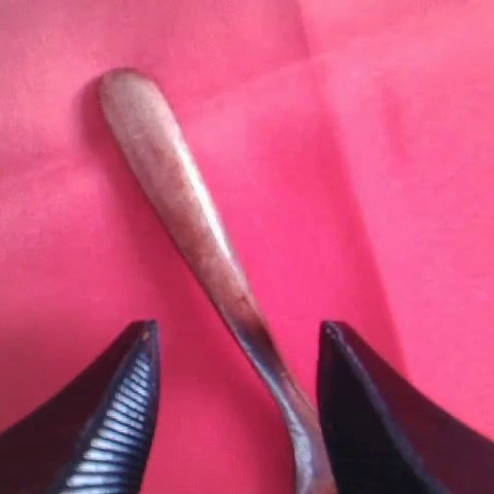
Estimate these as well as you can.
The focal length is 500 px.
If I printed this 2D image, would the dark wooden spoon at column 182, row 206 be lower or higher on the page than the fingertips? The dark wooden spoon at column 182, row 206 is higher in the 2D image.
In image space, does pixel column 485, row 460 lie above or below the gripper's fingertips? Pixel column 485, row 460 appears below the gripper's fingertips in the picture.
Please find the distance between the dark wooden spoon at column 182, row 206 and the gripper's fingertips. 40 mm away.
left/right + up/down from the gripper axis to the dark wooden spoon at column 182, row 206 It's 15 mm to the left and 32 mm up.
